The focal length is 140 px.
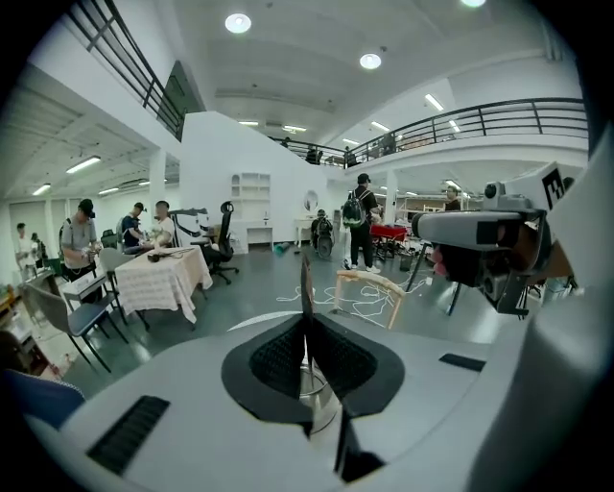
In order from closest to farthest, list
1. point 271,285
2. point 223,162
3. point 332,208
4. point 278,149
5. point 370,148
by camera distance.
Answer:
point 271,285 < point 223,162 < point 278,149 < point 370,148 < point 332,208

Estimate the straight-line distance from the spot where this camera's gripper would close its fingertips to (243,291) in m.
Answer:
2.21

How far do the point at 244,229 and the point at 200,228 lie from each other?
41.27 inches

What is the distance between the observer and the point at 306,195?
4595mm

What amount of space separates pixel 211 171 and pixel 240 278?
3.00m

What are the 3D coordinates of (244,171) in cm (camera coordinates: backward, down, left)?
(-353.1, -195.2, 173.3)

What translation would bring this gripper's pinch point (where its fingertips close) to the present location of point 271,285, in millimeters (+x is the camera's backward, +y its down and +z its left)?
(-2080, 623, 570)

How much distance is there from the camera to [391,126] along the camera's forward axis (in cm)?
614.0

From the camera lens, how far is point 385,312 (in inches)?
60.79

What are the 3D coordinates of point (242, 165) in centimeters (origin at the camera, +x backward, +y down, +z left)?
(-347.6, -210.7, 178.3)

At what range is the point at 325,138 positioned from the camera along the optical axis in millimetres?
8214

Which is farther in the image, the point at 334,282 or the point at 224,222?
the point at 334,282

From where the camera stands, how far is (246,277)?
2.40 m

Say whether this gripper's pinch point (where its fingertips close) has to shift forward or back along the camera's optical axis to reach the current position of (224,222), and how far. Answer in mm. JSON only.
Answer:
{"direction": "forward", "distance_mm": 1825}

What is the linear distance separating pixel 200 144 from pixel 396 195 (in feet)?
20.44

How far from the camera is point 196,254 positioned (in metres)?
1.41

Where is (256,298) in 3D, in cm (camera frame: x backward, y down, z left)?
(-184.8, 76.0, 69.9)

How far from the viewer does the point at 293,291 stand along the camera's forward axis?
6.768 ft

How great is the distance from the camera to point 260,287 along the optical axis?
2.12 meters

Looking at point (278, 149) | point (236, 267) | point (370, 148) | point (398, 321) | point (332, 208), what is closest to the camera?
point (398, 321)

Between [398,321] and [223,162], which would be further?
[223,162]

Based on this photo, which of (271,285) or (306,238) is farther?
(306,238)

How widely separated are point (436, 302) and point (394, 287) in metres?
1.68

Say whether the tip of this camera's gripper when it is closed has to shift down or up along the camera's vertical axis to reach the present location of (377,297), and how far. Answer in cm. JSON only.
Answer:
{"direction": "down", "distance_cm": 71.6}

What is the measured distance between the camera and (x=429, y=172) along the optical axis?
3734 millimetres

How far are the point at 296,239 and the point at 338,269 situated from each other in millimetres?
2148

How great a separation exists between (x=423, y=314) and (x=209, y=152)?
217.14 inches
